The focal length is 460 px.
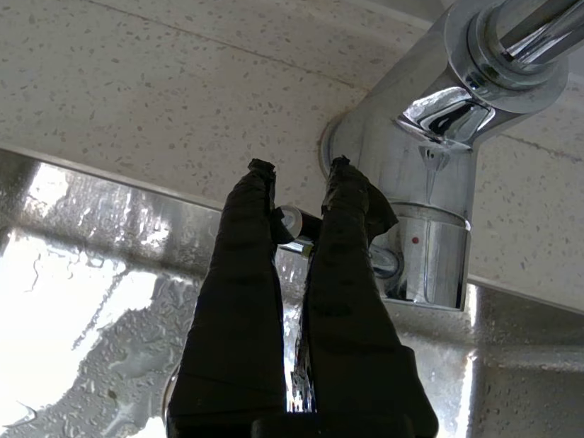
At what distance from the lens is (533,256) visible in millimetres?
263

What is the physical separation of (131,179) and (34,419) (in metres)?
0.27

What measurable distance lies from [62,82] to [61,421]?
0.962 feet

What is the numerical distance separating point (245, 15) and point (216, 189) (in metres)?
0.09

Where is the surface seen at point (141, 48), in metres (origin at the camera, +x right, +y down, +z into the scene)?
(-0.076, -0.086, 0.226)

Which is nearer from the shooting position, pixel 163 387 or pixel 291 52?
pixel 291 52

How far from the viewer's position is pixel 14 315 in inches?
14.51

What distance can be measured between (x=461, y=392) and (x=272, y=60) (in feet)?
1.21

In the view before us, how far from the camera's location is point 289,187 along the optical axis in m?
0.24

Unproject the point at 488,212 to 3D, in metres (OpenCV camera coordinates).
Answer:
(0.103, -0.003, 0.259)

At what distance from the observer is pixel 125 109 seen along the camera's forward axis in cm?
22.2

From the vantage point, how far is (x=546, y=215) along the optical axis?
266 millimetres

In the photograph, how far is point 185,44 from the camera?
0.23m

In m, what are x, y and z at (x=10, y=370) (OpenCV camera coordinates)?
(-0.236, 0.128, 0.361)

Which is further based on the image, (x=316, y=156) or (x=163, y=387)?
(x=163, y=387)

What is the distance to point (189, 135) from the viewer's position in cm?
22.8

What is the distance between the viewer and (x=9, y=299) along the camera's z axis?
0.37 metres

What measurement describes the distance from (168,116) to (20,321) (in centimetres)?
26.2

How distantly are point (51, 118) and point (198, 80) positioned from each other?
75mm

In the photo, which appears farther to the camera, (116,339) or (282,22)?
(116,339)

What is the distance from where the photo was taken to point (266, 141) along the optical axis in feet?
0.77
